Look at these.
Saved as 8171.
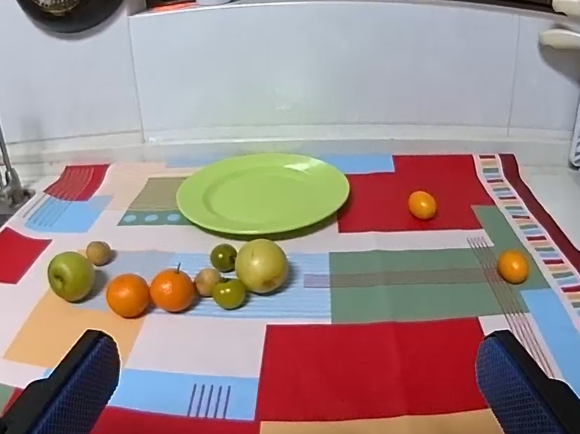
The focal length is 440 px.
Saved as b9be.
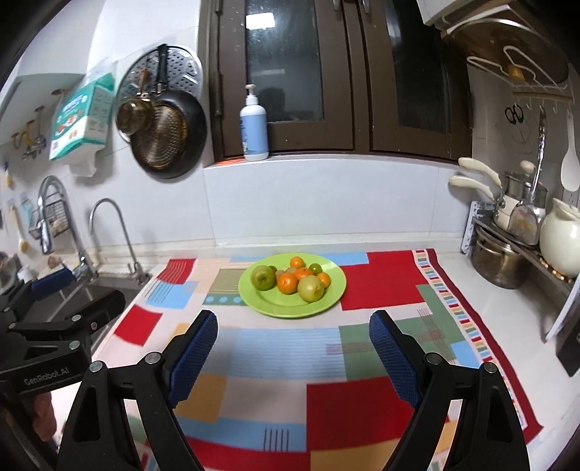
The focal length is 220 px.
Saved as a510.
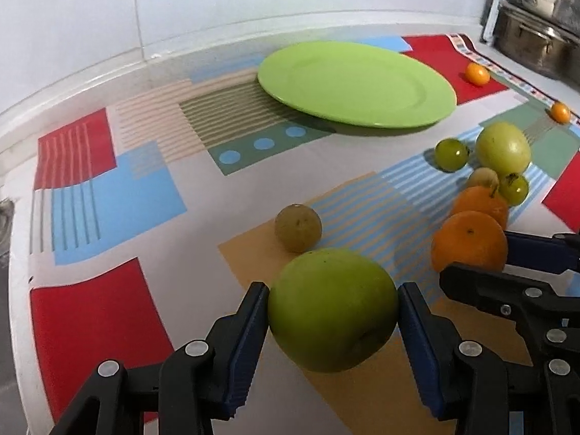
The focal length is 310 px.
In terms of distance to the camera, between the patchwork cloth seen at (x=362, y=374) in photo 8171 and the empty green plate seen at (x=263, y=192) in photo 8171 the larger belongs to the empty green plate.
